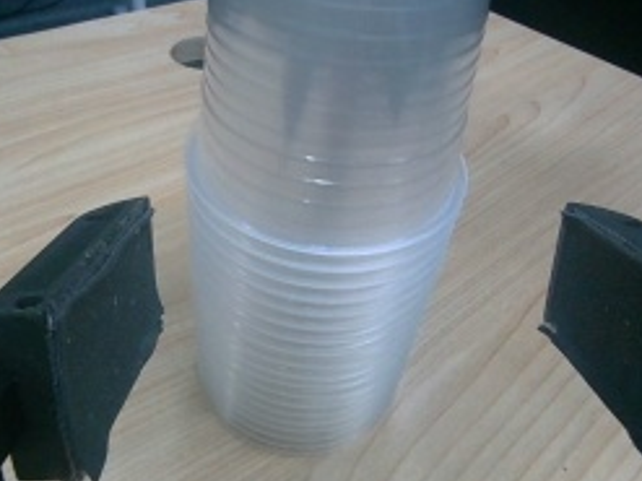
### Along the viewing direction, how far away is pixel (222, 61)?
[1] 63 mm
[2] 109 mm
2

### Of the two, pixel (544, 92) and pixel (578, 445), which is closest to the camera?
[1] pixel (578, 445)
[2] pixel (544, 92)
1

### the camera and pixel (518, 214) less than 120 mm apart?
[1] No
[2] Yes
1

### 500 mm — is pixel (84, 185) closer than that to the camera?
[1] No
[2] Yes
2

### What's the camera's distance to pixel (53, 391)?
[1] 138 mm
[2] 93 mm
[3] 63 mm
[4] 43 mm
3

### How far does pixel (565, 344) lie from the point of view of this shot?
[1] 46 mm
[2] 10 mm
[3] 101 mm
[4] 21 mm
3

